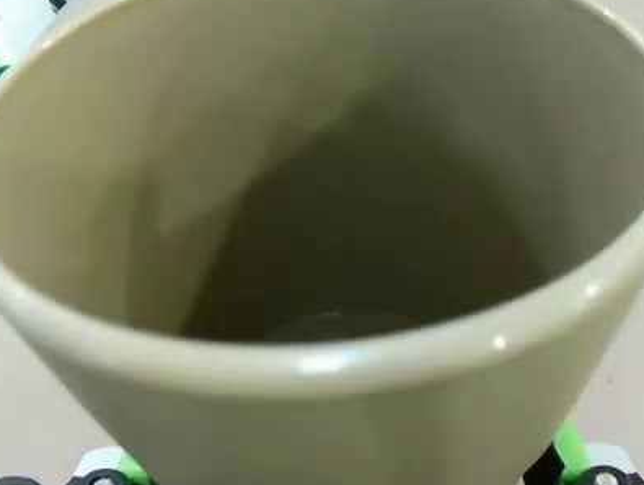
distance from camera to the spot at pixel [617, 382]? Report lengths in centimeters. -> From the lens, the spot at pixel [617, 382] is about 19.8 centimeters away.
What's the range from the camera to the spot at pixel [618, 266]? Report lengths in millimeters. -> The spot at pixel [618, 266] has a depth from the camera of 47 millimeters.
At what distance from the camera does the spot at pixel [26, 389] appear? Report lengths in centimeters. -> The spot at pixel [26, 389] appears at a camera distance of 22.0 centimeters.
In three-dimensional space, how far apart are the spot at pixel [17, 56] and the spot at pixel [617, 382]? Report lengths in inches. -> The straight-line distance between the spot at pixel [17, 56] and the spot at pixel [617, 382] is 31.6 inches.
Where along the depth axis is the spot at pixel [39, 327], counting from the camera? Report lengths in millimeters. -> Along the camera's viewing axis, the spot at pixel [39, 327] is 48 millimeters out.
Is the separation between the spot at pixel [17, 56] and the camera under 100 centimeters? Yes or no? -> Yes
